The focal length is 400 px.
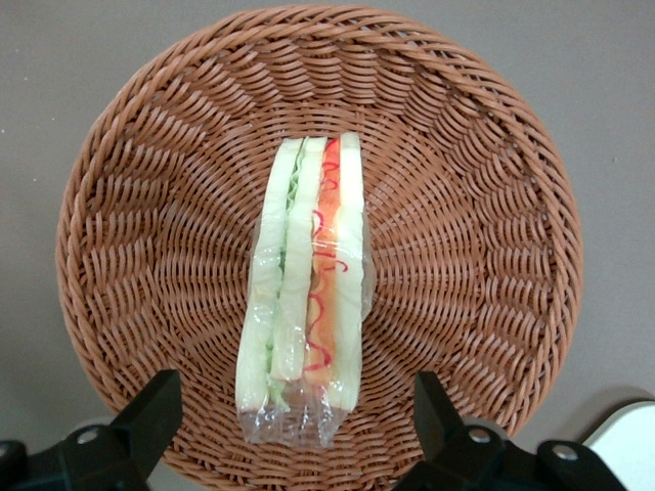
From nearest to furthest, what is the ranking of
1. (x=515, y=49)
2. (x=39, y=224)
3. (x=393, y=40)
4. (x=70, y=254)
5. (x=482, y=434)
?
(x=482, y=434), (x=393, y=40), (x=70, y=254), (x=515, y=49), (x=39, y=224)

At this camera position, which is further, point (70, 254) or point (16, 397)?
point (16, 397)

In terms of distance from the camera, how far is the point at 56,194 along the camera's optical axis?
0.891 ft

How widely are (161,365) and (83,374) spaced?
3.14 inches

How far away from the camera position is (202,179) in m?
0.25

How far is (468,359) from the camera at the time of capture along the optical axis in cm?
26.2

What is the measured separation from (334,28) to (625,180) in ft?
0.70

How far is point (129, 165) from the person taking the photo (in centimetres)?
22.8

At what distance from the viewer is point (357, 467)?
0.26 metres

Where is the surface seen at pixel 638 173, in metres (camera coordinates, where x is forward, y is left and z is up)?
(0.258, -0.201, 0.051)

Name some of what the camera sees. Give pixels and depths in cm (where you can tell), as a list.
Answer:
- clear-wrapped sandwich [308,297]
- round reddish-brown wicker basket [482,234]: 25.4 cm

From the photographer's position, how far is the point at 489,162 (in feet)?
0.73

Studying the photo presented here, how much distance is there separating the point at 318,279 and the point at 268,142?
0.382ft

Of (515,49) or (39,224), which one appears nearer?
(515,49)

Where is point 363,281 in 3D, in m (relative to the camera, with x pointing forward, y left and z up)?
(0.181, -0.015, -0.014)

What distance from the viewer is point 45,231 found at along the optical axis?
0.28 m

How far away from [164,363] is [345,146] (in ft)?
0.61

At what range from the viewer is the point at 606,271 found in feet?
0.89
